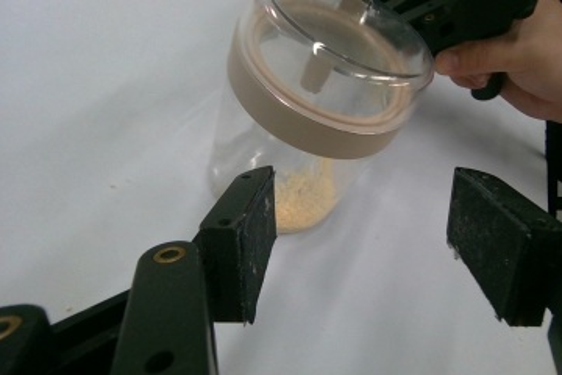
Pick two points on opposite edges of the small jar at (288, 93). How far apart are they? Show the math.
Actual size ≈ 6.6 cm
Endpoints: (229, 58), (380, 149)
Apparent size = sqrt((380 - 229)^2 + (149 - 58)^2) = 176 px
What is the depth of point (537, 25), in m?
0.21
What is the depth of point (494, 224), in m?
0.08
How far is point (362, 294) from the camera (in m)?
0.19
